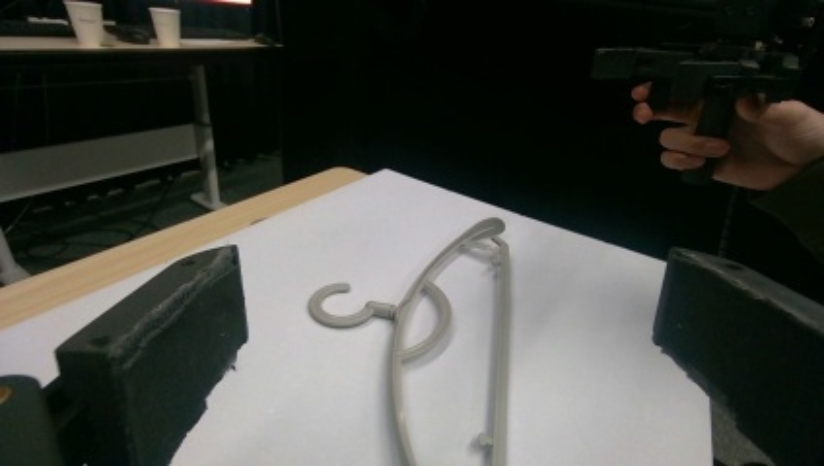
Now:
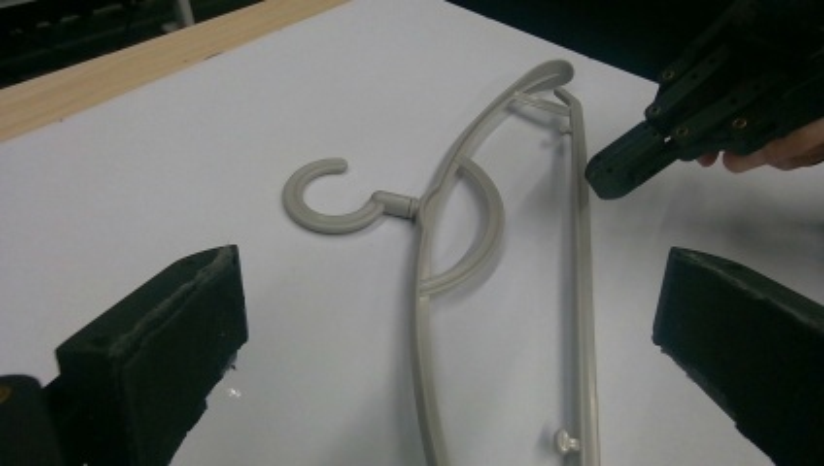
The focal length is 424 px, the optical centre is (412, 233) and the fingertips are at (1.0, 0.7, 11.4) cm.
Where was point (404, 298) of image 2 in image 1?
[386, 363]
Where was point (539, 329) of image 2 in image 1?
[473, 382]
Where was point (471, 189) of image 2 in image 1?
[432, 301]
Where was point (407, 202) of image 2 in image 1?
[388, 308]
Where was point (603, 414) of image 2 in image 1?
[511, 427]
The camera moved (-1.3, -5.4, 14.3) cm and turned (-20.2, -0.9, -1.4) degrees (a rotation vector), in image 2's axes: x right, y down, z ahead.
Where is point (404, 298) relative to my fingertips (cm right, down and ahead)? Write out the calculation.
Match in image 1: (386, 363)
Lens distortion: small
Without the rotation = (386, 363) rotated by (20.2, 0.9, 1.4) degrees = (392, 209)
Parallax in y = 209 - 298 = -89 px
Pixels from centre = 209 - 233 = -24 px
Depth = (focal length * move down - pixels from centre * move ahead) / parallax = (424 * (-5.4) - (-24) * 14.3) / (-89) = (-2289.6 - (-343.2)) / (-89) = -1946.4 / (-89) = 21.9 cm
Right of the camera = (x - centre x) * depth / focal length = (404 - 412) * 21.9 / 424 = -0.4 cm
Down from the camera = (y - centre y) * depth / focal length = (298 - 233) * 21.9 / 424 = 3.4 cm
Offset = (right, down, depth) - fingertips = (-0.4, 3.4, 21.9) - (1.0, 0.7, 11.4) = (-1.4, 2.7, 10.5) cm
Between the fingers? no
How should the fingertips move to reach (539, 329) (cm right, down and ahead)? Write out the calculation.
Match in image 1: (473, 382)
Lens distortion: small
Without the rotation = (473, 382) rotated by (20.2, 0.9, 1.4) degrees = (475, 228)
Parallax in y = 228 - 329 = -101 px
Pixels from centre = 228 - 233 = -5 px
Depth = (focal length * move down - pixels from centre * move ahead) / parallax = (424 * (-5.4) - (-5) * 14.3) / (-101) = (-2289.6 - (-71.5)) / (-101) = -2218.1 / (-101) = 22.0 cm
Right of the camera = (x - centre x) * depth / focal length = (539 - 412) * 22.0 / 424 = 6.6 cm
Down from the camera = (y - centre y) * depth / focal length = (329 - 233) * 22.0 / 424 = 5.0 cm
Offset = (right, down, depth) - fingertips = (6.6, 5.0, 22.0) - (1.0, 0.7, 11.4) = (5.6, 4.3, 10.6) cm
Between the fingers? no
